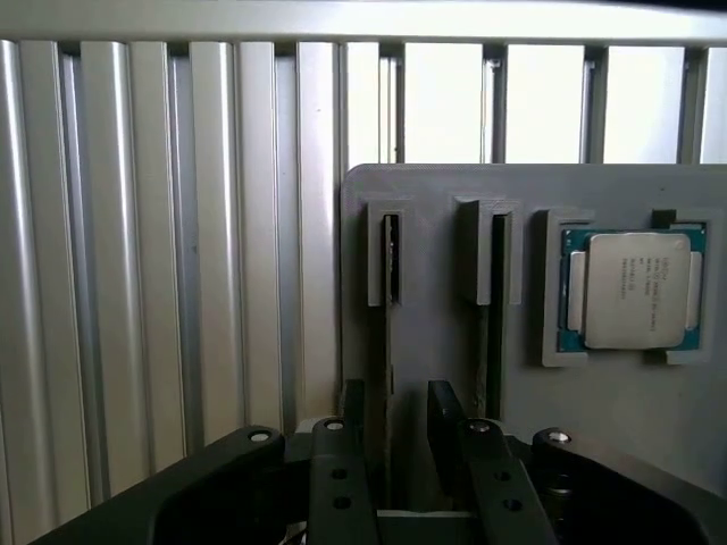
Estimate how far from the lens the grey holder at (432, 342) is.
17.3 centimetres
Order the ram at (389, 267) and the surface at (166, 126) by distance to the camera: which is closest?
the ram at (389, 267)
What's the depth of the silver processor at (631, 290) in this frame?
15.9 centimetres
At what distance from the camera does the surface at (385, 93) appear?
17.5 centimetres
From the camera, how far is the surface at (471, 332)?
17.3 centimetres
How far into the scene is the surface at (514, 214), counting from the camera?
14.7 centimetres
